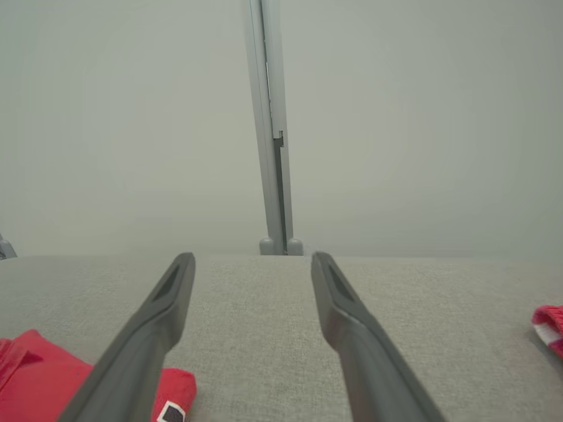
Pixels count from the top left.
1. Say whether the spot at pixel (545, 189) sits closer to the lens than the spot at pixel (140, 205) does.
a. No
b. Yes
b.
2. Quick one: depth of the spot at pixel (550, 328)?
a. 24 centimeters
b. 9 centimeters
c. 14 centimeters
a.
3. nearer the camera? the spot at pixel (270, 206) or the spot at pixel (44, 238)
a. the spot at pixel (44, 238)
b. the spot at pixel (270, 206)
b.
